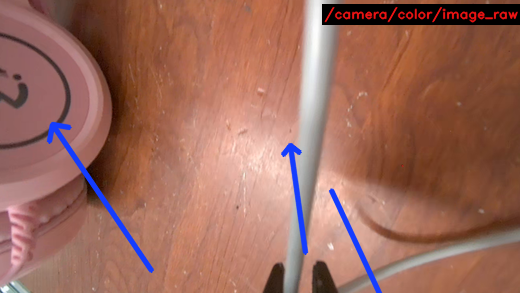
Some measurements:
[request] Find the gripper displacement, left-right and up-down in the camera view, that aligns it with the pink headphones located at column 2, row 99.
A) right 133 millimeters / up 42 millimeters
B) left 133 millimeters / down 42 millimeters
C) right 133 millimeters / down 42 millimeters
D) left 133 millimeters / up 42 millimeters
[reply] D
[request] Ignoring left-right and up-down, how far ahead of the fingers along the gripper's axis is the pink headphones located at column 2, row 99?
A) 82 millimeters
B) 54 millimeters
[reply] B
